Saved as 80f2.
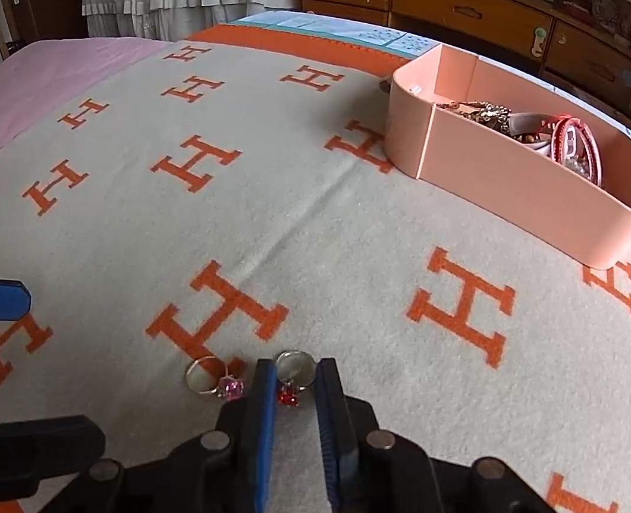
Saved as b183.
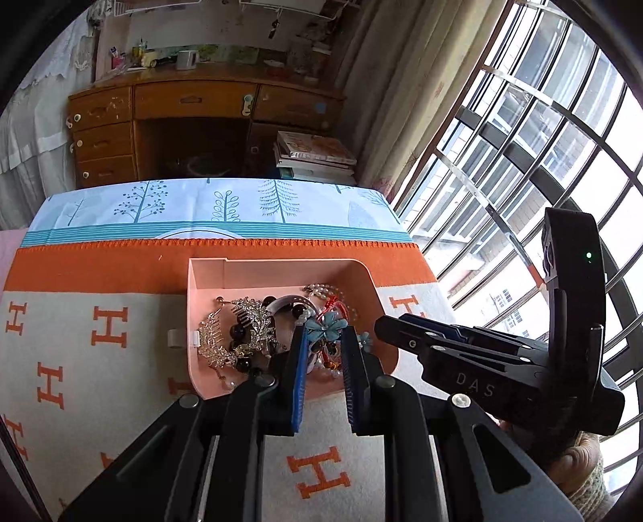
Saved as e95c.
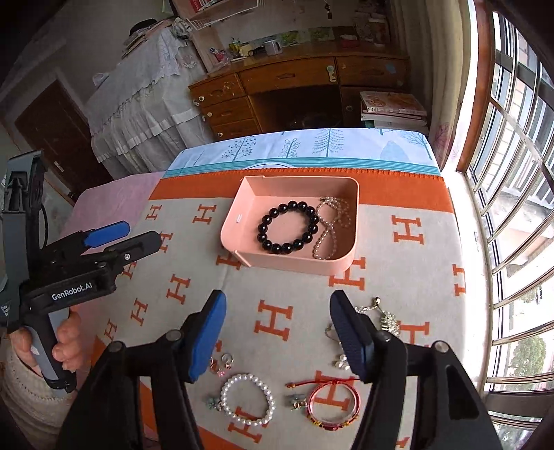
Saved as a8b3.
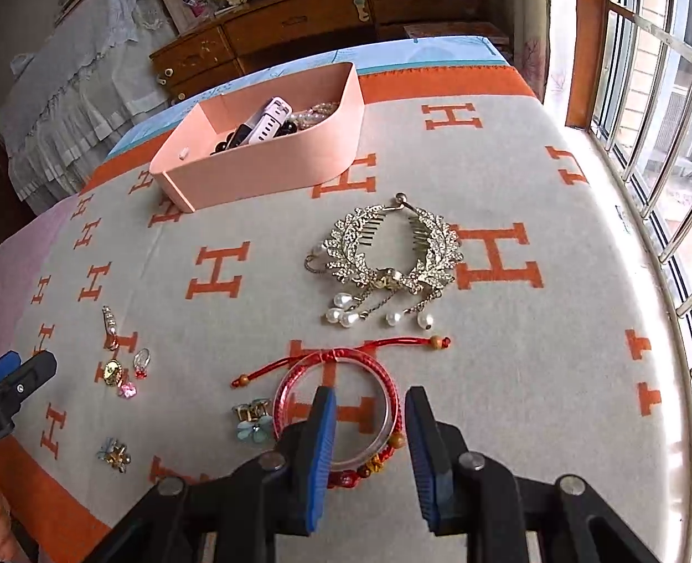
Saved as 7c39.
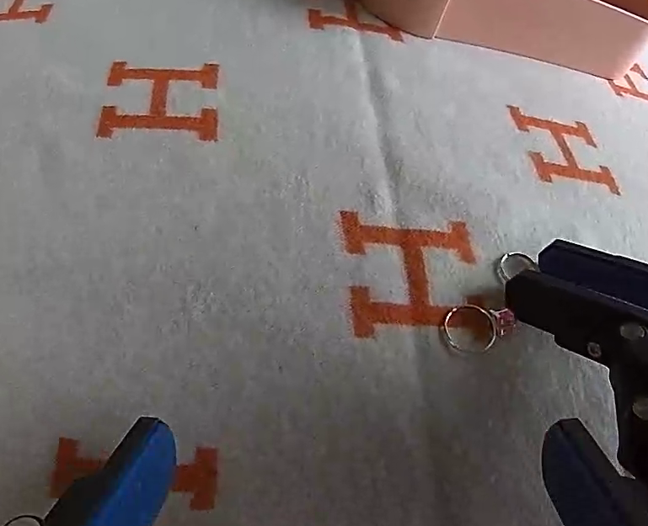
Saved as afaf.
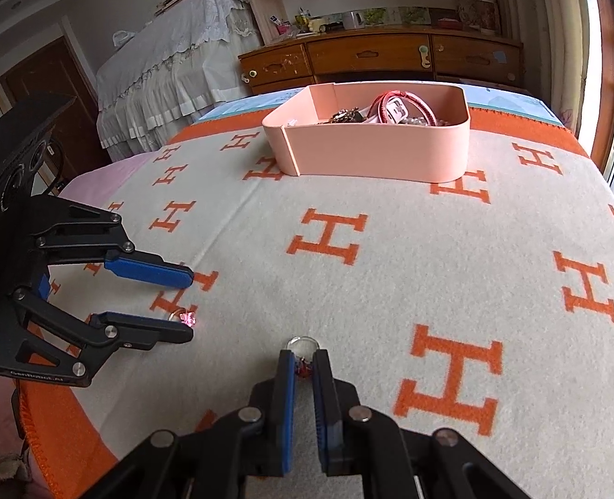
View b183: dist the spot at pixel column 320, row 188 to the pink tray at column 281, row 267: 22.8 cm
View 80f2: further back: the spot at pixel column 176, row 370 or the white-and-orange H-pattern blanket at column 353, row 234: The white-and-orange H-pattern blanket at column 353, row 234
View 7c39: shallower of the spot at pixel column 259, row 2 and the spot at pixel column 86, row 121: The spot at pixel column 86, row 121
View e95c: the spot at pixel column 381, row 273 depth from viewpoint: 24.0 cm
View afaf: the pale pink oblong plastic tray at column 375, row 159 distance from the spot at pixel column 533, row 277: 13.7 cm
